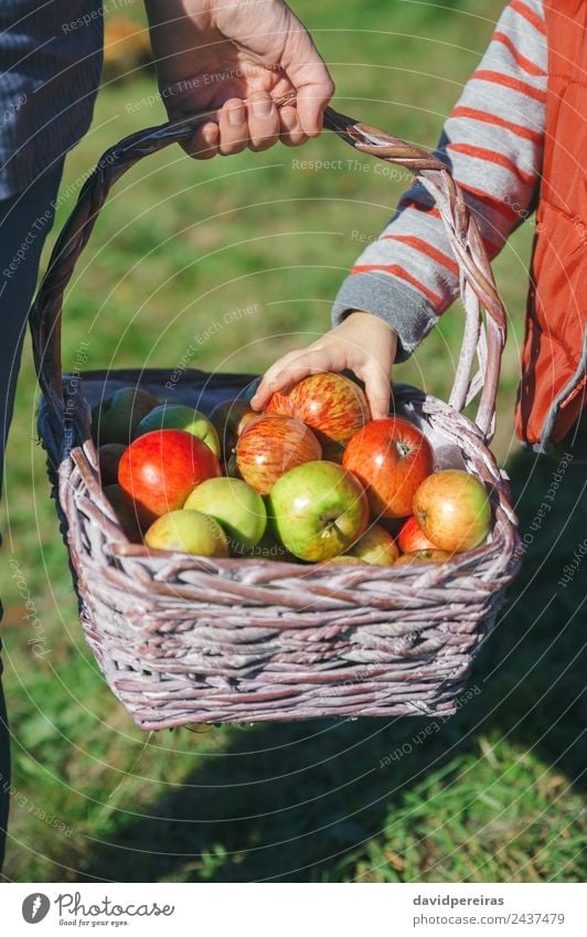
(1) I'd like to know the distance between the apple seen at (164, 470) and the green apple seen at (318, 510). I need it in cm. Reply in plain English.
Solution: Around 11 centimeters.
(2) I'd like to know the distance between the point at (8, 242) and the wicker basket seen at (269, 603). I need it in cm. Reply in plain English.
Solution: Around 30 centimeters.
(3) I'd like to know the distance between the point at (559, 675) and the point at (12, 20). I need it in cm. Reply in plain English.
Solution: Around 88 centimeters.
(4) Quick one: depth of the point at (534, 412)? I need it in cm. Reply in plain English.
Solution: The point at (534, 412) sits about 118 centimeters away.
